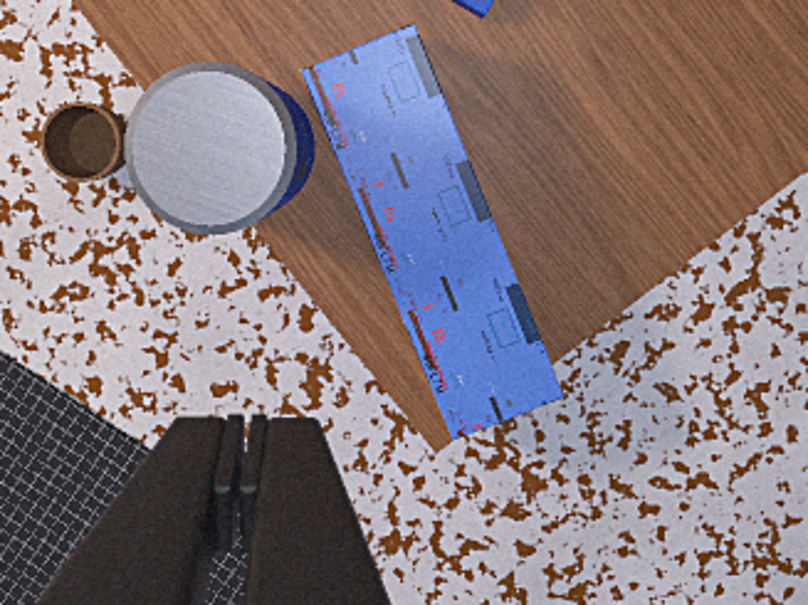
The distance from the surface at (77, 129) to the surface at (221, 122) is 149 mm.
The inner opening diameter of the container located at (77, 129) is 33 mm.
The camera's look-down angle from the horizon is 81°.
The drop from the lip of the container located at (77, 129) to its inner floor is 32 mm.
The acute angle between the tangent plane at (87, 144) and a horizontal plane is 0°.
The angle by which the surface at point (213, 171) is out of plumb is 90°.
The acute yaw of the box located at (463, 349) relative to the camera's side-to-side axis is 68°.
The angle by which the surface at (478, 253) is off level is 0°.
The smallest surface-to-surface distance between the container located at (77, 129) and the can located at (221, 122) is 22 mm.
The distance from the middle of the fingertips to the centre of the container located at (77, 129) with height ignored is 128 mm.
